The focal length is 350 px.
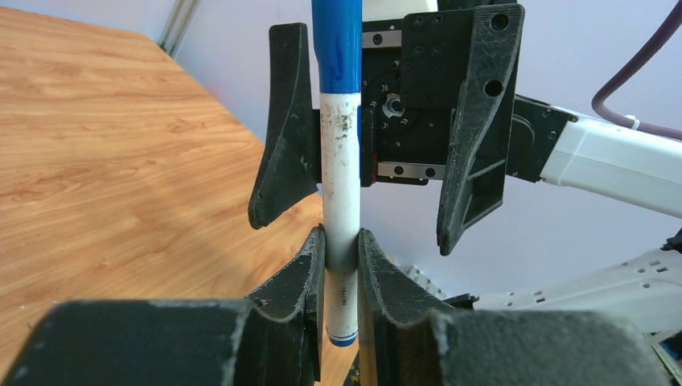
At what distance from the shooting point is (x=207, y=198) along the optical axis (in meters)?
0.478

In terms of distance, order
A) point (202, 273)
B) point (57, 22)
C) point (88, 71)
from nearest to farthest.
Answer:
1. point (202, 273)
2. point (88, 71)
3. point (57, 22)

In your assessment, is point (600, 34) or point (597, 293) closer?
point (597, 293)

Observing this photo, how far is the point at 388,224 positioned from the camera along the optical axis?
71.4 cm

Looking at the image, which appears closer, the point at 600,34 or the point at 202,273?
the point at 202,273

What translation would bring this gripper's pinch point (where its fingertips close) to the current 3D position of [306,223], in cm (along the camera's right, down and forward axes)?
(-6.8, 2.9, 43.6)

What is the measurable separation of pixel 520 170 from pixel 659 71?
0.437 meters

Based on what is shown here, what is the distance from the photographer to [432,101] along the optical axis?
7.71 inches

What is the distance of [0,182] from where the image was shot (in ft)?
1.044

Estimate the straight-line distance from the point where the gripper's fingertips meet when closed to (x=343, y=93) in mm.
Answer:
61

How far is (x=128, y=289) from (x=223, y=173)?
25.7 cm

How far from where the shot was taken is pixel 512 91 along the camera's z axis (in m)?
0.174

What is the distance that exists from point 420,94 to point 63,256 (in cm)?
33.3

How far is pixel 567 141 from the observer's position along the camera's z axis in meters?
0.260

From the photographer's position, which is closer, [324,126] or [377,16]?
[324,126]

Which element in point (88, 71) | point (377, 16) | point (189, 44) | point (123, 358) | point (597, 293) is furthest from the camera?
point (189, 44)

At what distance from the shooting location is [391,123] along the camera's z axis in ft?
0.723

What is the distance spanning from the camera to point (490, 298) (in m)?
0.380

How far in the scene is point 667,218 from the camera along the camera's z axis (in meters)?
0.556

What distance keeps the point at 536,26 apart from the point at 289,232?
1.671 feet

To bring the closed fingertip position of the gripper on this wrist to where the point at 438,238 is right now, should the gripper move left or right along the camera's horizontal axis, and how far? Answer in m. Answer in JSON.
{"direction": "right", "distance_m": 0.038}

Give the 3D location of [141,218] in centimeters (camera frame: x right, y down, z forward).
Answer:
(-23.1, 2.5, 38.7)

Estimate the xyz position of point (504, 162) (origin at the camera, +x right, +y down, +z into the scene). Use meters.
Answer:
(0.085, -0.018, 0.187)

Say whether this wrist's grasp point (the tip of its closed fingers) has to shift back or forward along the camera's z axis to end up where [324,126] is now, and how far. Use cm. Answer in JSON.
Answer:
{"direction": "back", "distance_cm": 2.5}

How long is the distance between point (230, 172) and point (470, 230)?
1.474ft

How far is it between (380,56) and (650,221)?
607 millimetres

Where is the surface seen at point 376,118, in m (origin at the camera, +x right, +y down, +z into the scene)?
(0.019, -0.049, 0.219)
